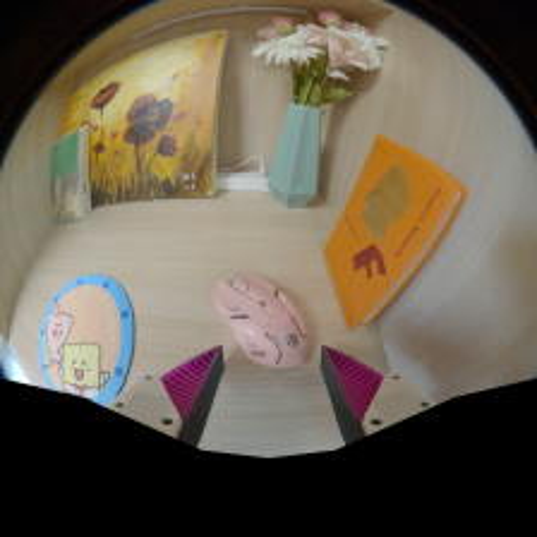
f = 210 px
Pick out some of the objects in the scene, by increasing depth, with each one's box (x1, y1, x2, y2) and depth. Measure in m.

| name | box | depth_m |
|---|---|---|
| orange book | [324, 134, 467, 328] | 0.149 |
| pink computer mouse | [213, 273, 309, 369] | 0.185 |
| teal vase | [268, 103, 321, 209] | 0.331 |
| white power strip | [216, 173, 271, 192] | 0.413 |

